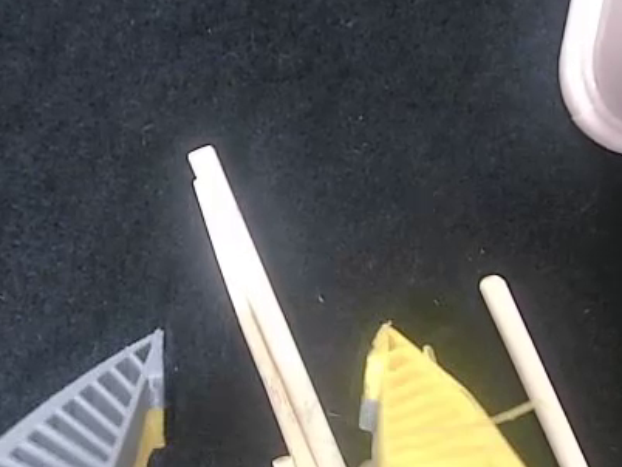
### From the camera, how far is the spot at (451, 280)?
It's roughly 16.6 cm from the lens.

### Work out how far the spot at (474, 57) is from the camera's viewpoint.
Around 16.9 cm.

### Please report the distance between the lens and the spot at (205, 415).
Estimated at 15.7 cm.

### Estimate depth: the spot at (506, 183).
The depth is 16.8 cm.

### The spot at (599, 359) is how far from the camera?
It's roughly 17.0 cm from the lens.

### What distance separates the spot at (520, 436) from the camera?
16.6 cm from the camera.

### Under 7 cm from the camera, the spot at (246, 201)? True or false?
False

